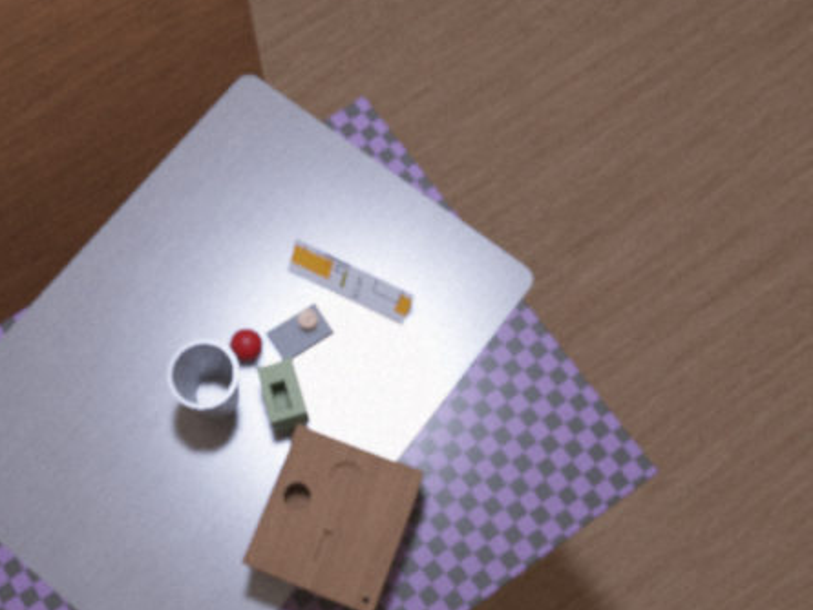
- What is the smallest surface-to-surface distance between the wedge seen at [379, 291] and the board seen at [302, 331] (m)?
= 0.02
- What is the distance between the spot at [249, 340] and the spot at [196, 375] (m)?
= 0.07
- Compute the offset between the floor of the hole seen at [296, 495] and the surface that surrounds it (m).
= 0.03
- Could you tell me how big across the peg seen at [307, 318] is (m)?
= 0.02
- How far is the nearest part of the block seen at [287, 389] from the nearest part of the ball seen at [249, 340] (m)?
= 0.02
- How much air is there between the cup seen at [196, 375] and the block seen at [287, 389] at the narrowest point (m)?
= 0.02
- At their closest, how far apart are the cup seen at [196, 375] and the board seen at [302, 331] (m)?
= 0.06
